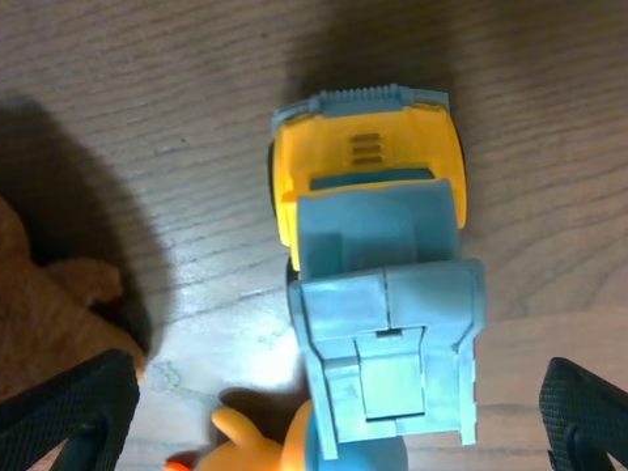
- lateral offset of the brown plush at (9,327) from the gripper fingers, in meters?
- Roughly 0.104 m left for the brown plush at (9,327).
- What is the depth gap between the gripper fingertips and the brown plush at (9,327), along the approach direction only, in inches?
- 1.5 in in the pointing direction.
